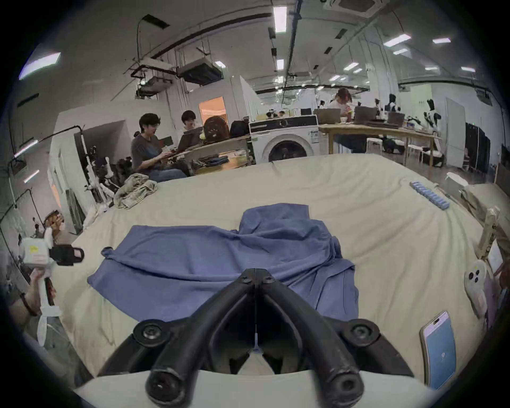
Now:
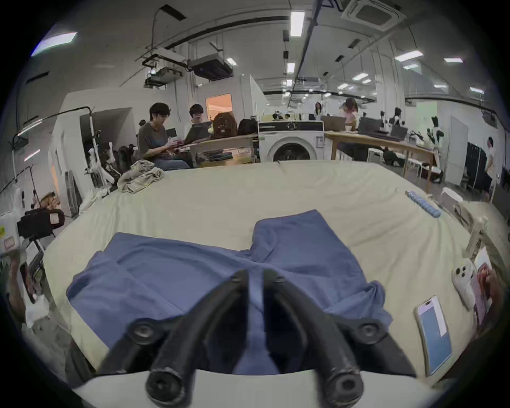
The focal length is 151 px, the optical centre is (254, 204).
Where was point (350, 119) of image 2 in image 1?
[345, 110]
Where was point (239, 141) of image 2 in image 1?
[232, 144]
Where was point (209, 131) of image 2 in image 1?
[201, 136]
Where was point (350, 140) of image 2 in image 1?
[346, 132]
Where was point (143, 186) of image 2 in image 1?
[137, 201]
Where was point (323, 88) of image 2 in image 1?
[315, 81]
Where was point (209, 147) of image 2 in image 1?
[203, 153]
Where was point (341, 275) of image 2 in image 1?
[337, 296]
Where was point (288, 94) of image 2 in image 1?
[280, 91]
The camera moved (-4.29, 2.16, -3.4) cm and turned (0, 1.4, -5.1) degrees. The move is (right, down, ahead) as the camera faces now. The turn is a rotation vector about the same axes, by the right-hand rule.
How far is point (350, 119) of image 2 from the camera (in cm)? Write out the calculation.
In image 1: (345, 110)
Lens distortion: too large to triangulate
Depth by eye ≈ 164.2 cm
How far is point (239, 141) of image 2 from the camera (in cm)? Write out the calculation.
In image 1: (232, 144)
Lens distortion: small
Without the rotation = (232, 144) rotated by (0, -1.4, 5.1) degrees = (234, 142)
Parallax in x = 234 - 239 = -5 px, too small to triangulate
Depth by eye ≈ 136.8 cm
